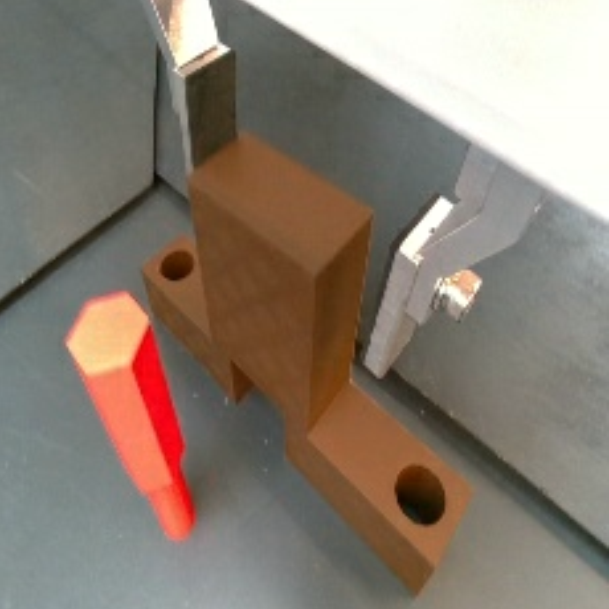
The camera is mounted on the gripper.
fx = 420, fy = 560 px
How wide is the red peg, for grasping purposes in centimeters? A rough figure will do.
2 centimeters

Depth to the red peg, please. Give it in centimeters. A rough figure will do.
11 centimeters

